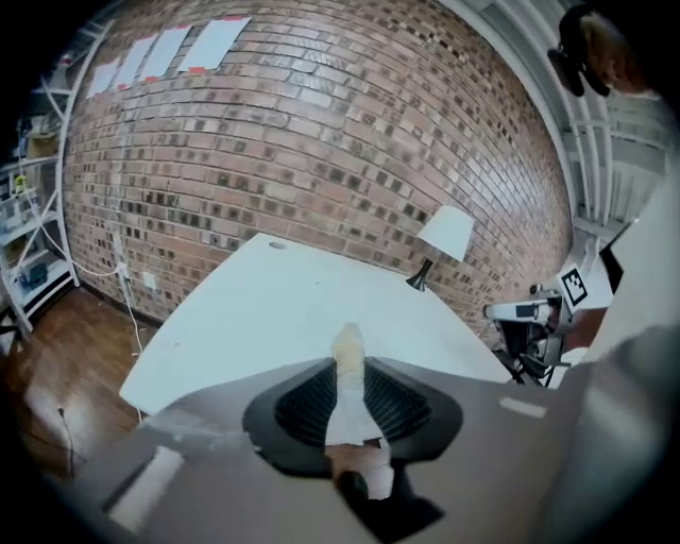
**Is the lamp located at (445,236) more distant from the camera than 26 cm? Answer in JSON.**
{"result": true}

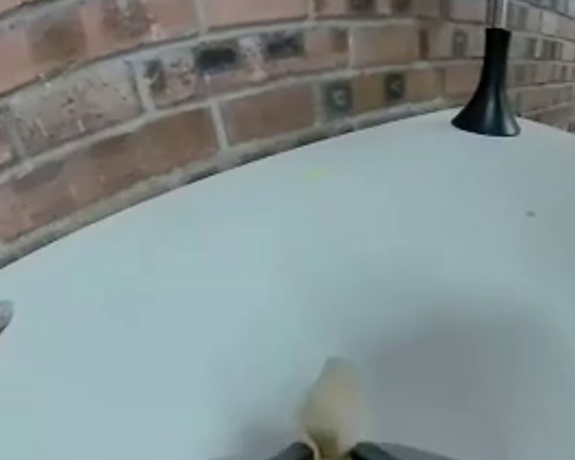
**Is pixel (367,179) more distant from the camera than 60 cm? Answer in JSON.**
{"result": false}

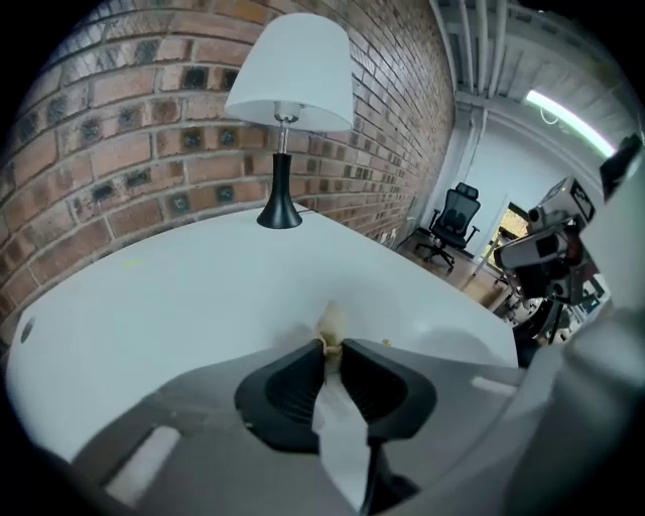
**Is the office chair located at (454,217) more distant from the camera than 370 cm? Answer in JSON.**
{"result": false}

